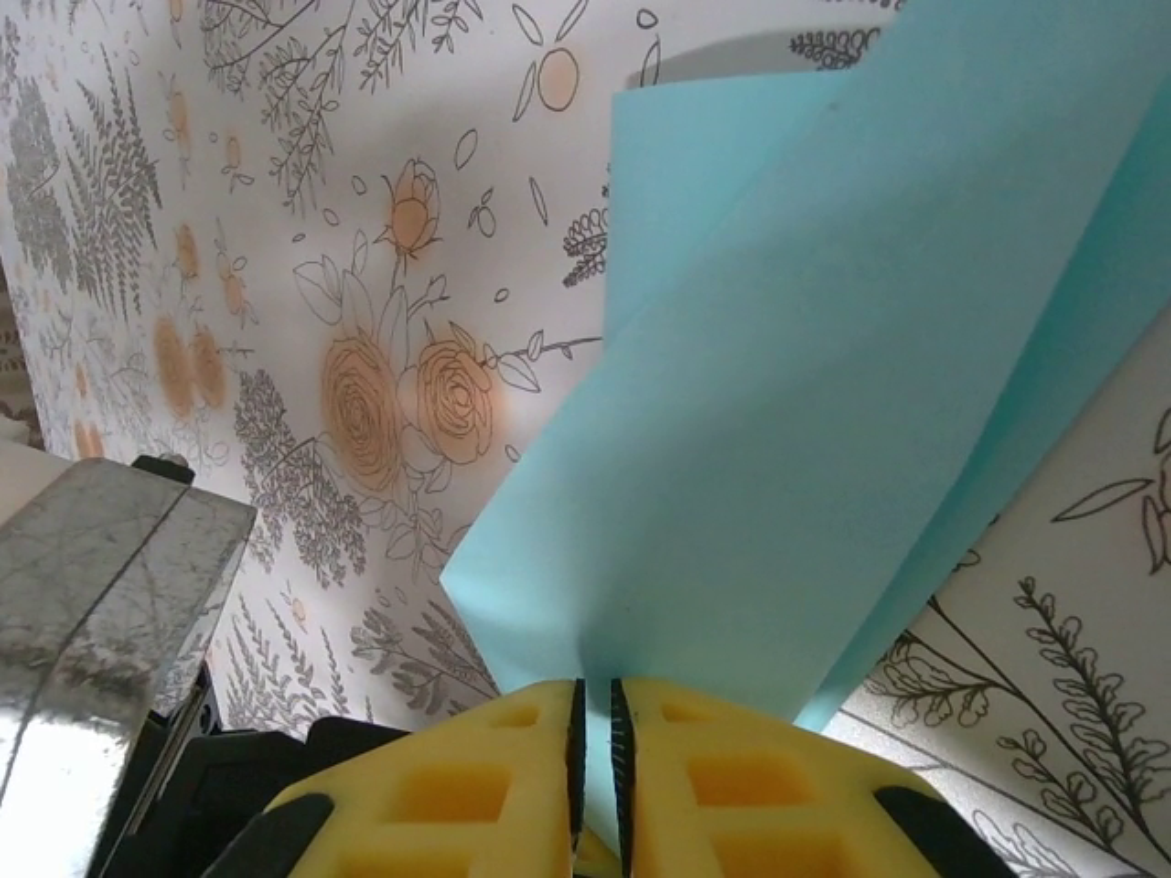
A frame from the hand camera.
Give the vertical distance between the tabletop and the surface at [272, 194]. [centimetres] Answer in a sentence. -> Its height is 0.0 centimeters.
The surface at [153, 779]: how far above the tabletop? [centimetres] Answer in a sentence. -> It's 6.2 centimeters up.
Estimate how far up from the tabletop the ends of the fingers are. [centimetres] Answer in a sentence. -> The drop is 2.6 centimeters.
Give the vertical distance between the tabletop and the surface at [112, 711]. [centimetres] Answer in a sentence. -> It's 7.3 centimeters up.
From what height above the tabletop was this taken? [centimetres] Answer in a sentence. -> It's 8.5 centimeters up.
